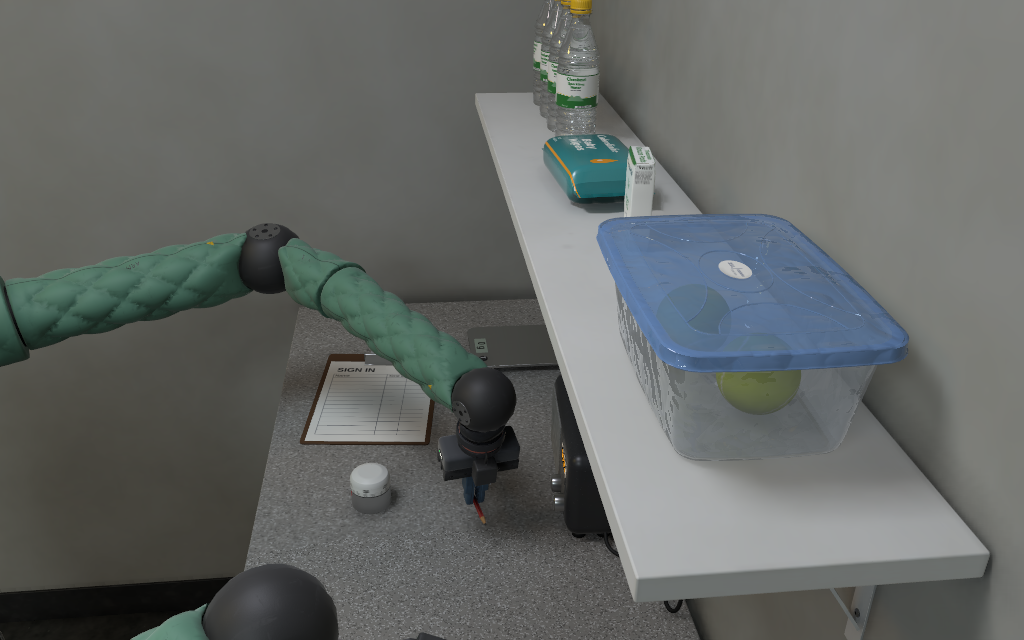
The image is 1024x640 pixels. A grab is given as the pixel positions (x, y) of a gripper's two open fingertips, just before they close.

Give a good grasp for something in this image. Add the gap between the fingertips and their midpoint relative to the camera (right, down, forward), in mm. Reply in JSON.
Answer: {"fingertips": [[344, 491], [396, 486]], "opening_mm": 81, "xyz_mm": [-223, 266, 1428]}

